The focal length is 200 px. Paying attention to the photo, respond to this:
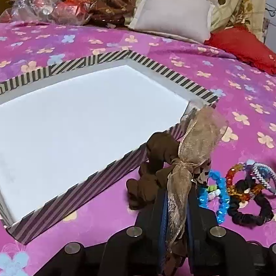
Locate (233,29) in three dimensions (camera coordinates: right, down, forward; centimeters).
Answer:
(46.7, -57.6, 84.8)

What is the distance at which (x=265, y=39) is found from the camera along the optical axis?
1058mm

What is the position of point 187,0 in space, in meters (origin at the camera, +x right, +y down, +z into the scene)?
(0.229, -0.743, 0.881)

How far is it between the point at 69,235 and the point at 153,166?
0.323ft

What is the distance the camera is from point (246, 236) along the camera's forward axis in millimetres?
171

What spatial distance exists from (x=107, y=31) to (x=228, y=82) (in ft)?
1.530

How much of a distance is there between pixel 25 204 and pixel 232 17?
48.36 inches

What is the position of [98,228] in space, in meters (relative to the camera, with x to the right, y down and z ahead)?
(-0.038, 0.080, 0.167)

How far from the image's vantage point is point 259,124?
0.344m

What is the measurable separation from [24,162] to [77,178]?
0.228 ft

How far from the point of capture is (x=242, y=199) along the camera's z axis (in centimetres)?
19.8

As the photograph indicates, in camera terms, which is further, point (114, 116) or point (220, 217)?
point (114, 116)

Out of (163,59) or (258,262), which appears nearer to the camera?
(258,262)

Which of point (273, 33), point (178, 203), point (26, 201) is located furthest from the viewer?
point (273, 33)

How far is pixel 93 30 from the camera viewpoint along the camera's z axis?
0.649 m

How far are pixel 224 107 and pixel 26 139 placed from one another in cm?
34.6

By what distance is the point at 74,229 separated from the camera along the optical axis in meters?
0.162

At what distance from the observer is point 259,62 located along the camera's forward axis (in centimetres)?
68.7

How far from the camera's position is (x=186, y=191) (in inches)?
4.02

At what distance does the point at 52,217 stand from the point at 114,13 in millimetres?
926

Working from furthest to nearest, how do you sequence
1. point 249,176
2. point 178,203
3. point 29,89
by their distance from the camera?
point 29,89
point 249,176
point 178,203

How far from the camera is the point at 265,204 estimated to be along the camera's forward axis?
19.5 centimetres

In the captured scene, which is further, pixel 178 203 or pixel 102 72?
pixel 102 72
